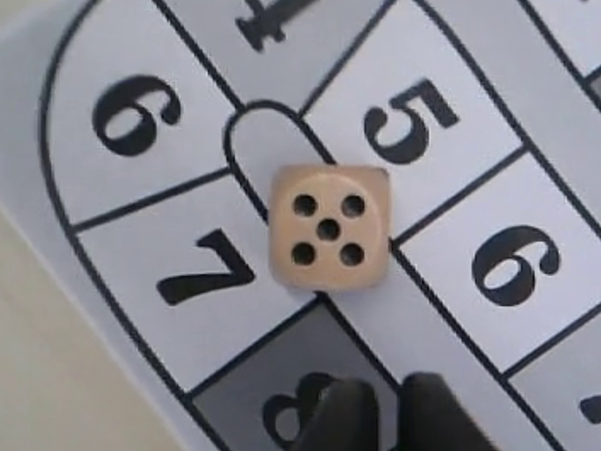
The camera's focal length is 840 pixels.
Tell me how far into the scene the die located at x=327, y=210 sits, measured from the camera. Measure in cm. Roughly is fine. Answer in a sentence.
The distance from the camera to the die located at x=327, y=210 is 20 cm.
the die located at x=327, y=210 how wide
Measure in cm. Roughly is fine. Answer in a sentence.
The die located at x=327, y=210 is roughly 3 cm across.
